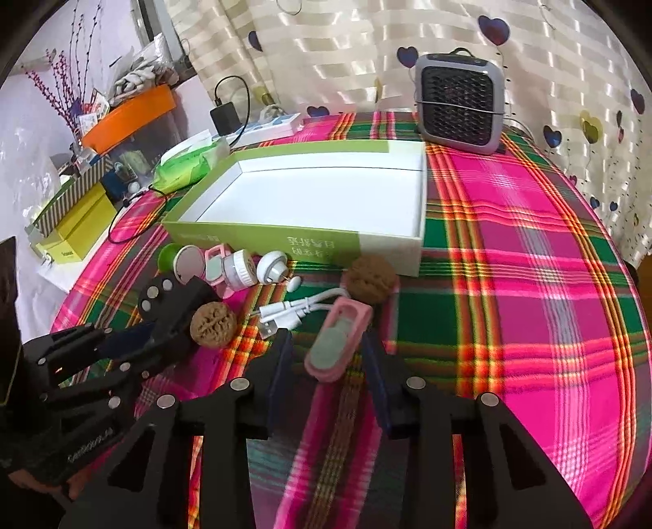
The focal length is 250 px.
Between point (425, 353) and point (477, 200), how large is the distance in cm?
16.0

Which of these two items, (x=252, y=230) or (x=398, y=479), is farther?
(x=252, y=230)

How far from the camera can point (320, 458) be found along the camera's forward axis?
101 mm

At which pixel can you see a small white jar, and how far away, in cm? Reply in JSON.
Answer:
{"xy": [241, 270], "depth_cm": 16.4}

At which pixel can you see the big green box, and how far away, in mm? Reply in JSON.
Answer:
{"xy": [261, 234], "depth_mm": 175}

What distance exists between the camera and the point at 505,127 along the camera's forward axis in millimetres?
329

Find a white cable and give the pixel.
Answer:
(294, 313)

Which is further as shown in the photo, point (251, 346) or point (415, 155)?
point (415, 155)

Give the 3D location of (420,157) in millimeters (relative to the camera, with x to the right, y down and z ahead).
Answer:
(100, -120, 227)

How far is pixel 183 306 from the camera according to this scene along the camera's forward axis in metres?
0.150

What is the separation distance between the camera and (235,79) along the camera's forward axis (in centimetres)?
39.4

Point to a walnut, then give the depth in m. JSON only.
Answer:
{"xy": [368, 279], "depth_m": 0.140}

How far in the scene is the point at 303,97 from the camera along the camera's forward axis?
0.424m

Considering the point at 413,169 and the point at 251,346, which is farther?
the point at 413,169

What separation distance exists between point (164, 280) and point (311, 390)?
0.485 ft

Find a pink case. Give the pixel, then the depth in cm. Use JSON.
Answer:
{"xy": [338, 342], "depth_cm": 11.5}

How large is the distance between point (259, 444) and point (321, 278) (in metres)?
0.115

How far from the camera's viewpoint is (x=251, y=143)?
417mm

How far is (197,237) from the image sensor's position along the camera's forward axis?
211 millimetres

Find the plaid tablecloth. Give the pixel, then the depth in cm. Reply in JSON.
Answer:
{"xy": [529, 285], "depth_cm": 13.4}

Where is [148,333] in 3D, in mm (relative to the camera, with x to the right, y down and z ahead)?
(-124, 43, 140)

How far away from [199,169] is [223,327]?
0.293m

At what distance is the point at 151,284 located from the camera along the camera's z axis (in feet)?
0.569
